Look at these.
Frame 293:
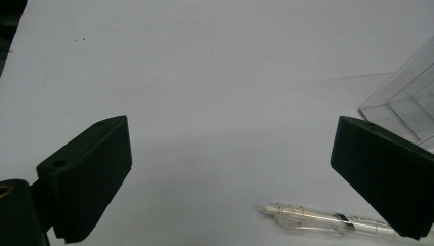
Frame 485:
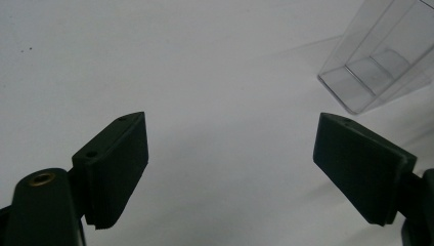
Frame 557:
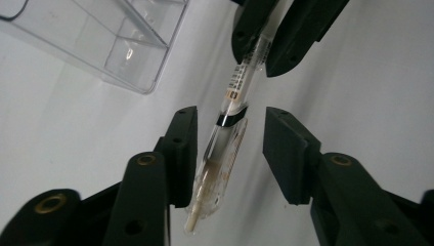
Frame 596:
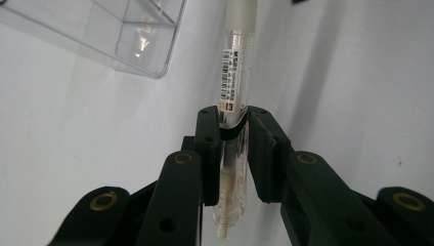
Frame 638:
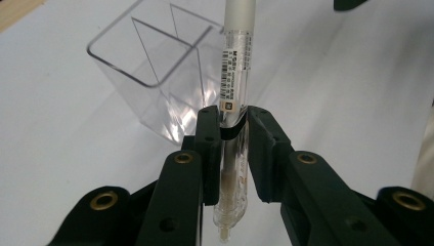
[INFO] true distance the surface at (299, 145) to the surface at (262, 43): 5 in
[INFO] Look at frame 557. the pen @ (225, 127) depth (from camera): 4 in
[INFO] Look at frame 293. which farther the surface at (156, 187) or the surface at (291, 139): the surface at (291, 139)
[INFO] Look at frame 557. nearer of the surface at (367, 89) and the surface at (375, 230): the surface at (375, 230)
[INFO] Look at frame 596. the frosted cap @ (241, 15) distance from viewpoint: 3 in
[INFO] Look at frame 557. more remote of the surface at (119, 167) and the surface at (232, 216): the surface at (119, 167)
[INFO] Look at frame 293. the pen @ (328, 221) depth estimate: 7 in
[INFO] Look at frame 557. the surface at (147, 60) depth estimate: 7 in
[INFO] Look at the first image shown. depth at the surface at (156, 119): 8 in
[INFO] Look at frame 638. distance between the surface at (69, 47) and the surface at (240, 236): 12 in
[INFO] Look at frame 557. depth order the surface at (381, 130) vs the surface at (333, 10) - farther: the surface at (381, 130)
